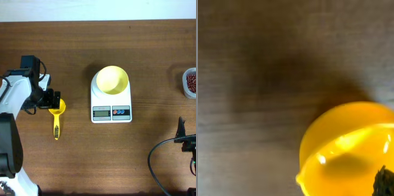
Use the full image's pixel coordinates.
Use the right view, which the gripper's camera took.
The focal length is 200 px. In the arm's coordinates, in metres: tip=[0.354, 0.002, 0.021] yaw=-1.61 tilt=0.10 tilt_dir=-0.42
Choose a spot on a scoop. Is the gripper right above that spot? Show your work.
Scoop: at (366, 157)
Going straight down, the gripper lands at: (284, 143)
Gap right in the picture ≈ 0.052 m
Gap up in the picture ≈ -0.008 m
Picture right, in the arm's axes = (cos(yaw), sin(yaw)) = (cos(-1.61), sin(-1.61)) = (-0.039, -0.999)
Picture up, in the arm's axes = (-sin(yaw), cos(yaw)) = (0.999, -0.039)
Move = gap right × picture right + gap up × picture up = 0.052 × (-0.039, -0.999) + (-0.008) × (0.999, -0.039) = (-0.010, -0.052) m
New position = tip + move = (0.354, 0.002) + (-0.010, -0.052) = (0.344, -0.050) m
Distance to move = √((-0.010)² + (-0.052)²) = 0.053 m
Lined up (within 0.02 m)? 0.053 ≥ 0.02, so no
